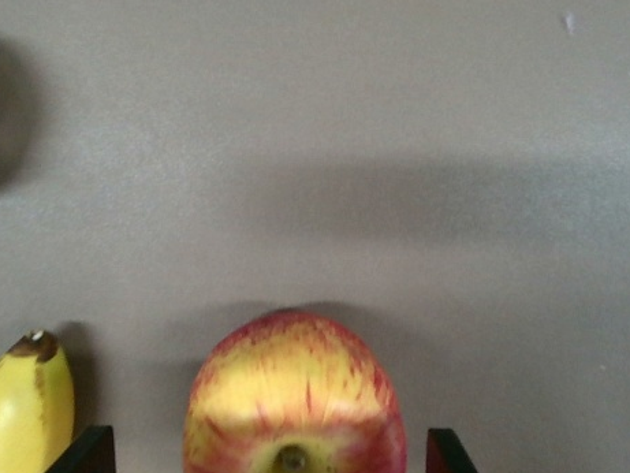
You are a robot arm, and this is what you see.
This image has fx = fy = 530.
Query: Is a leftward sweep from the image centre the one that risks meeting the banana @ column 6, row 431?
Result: Yes
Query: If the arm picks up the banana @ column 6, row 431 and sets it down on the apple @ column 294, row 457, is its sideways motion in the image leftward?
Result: No
